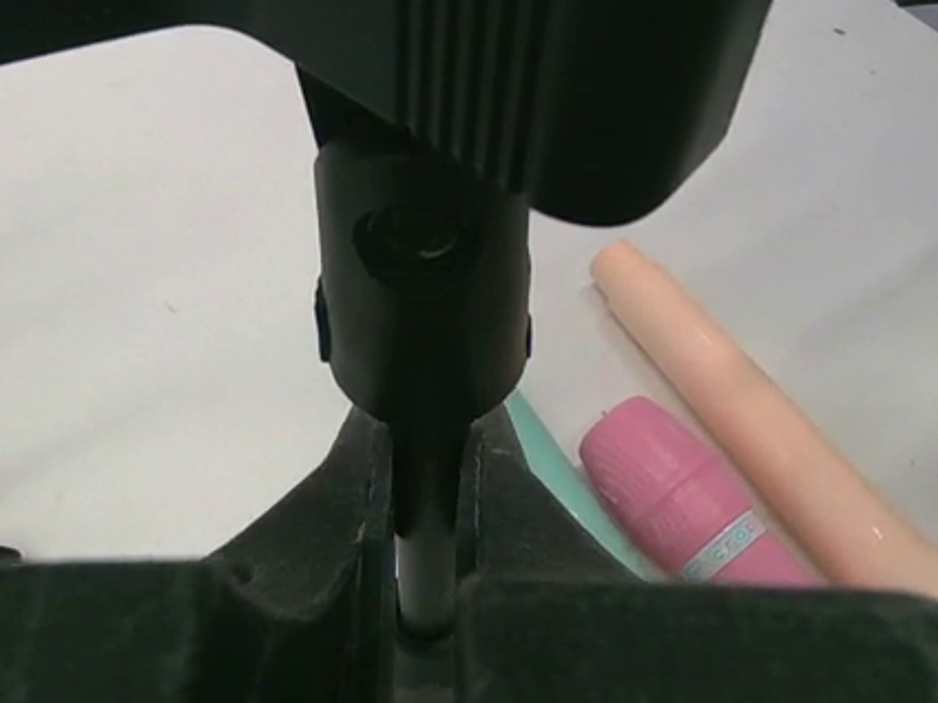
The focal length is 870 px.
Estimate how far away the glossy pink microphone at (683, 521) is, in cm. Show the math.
Physical span ~ 4.5 cm
Edges: (643, 552), (740, 478)
Apparent span = sqrt((740 - 643)**2 + (552 - 478)**2) = 122 px
Depth = focal length * physical span / apparent span = 870 * 4.5 / 122 = 32.1 cm
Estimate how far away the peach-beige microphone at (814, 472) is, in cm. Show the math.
Physical span ~ 3.6 cm
Edges: (774, 514), (837, 448)
Apparent span = sqrt((837 - 774)**2 + (514 - 448)**2) = 91 px
Depth = focal length * physical span / apparent span = 870 * 3.6 / 91 = 34.4 cm
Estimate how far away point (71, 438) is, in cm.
35.2
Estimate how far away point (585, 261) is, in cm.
43.2
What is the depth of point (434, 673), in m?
0.168
